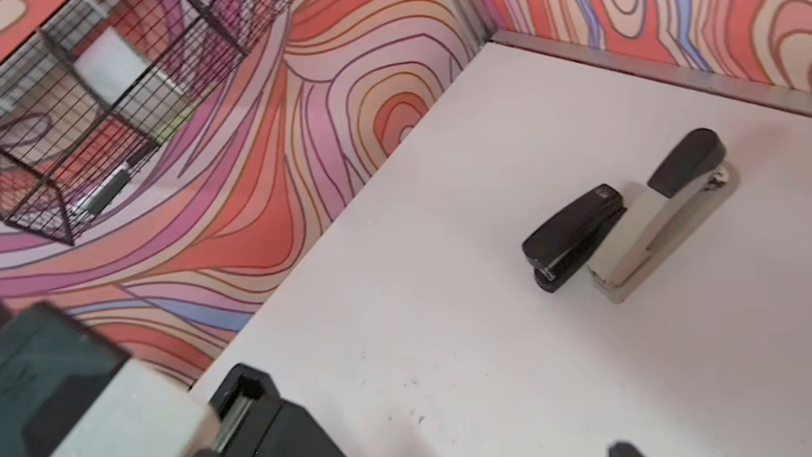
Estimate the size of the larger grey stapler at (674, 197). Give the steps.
Physical span ≈ 14.7 cm
Edge pixels: (594, 277), (725, 147)
Span in pixels = sqrt((725 - 594)^2 + (277 - 147)^2) = 185 px
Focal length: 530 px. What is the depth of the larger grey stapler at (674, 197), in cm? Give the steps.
Depth = focal length * physical span / span in pixels = 530 * 14.7 / 185 = 42.1 cm
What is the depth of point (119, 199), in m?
0.645
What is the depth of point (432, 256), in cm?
60.1
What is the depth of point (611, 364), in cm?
42.7
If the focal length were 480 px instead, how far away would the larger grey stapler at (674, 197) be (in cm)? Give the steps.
Depth = focal length * physical span / span in pixels = 480 * 14.7 / 185 = 38.1 cm
